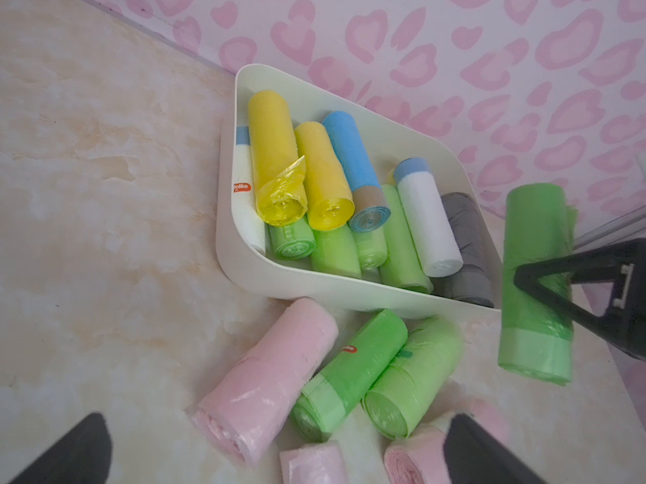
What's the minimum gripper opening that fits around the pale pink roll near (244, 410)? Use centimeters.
~5.1 cm

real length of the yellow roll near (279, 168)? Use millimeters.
~137 mm

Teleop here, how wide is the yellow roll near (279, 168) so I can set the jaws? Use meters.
~0.045 m

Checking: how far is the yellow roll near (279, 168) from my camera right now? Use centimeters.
~32.8 cm

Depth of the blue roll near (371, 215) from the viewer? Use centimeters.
~36.8 cm

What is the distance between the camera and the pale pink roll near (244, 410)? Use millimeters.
~245 mm

